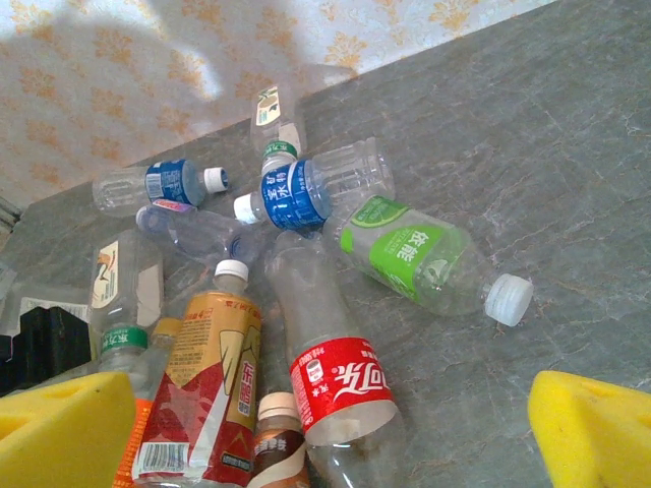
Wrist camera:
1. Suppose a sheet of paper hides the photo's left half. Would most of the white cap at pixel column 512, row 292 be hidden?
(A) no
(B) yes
(A) no
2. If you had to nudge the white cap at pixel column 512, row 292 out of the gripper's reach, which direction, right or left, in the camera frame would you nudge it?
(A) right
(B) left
(A) right
